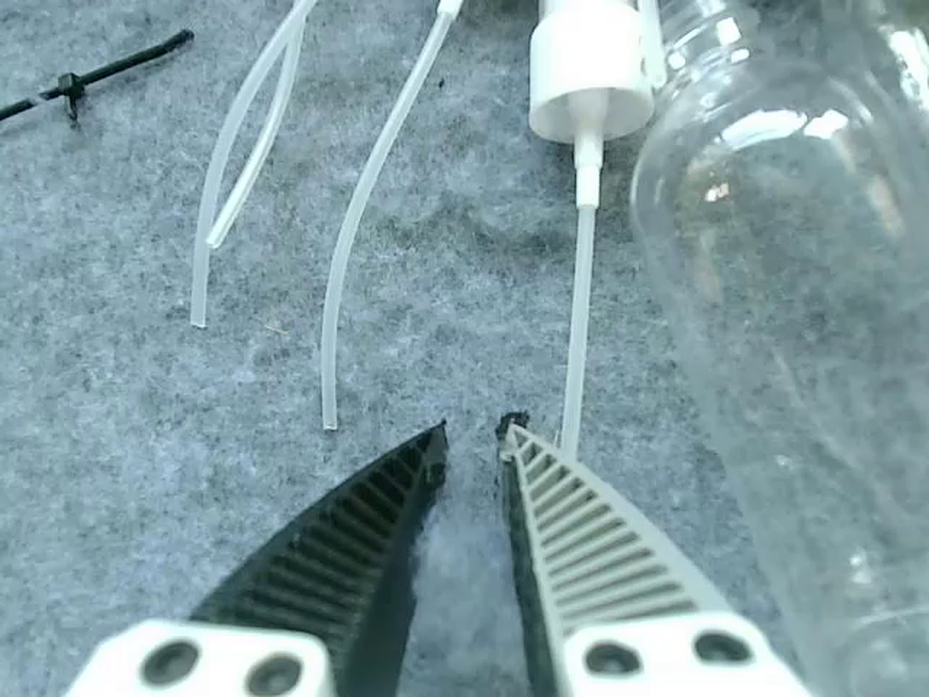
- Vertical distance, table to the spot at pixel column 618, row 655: 5.2 centimetres
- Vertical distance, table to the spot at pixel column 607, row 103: 1.8 centimetres
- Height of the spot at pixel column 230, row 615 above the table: 5.9 centimetres
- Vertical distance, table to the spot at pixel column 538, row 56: 1.6 centimetres
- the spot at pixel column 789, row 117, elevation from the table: 1.6 centimetres
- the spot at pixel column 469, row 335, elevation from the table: 0.0 centimetres
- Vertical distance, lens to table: 13.4 centimetres
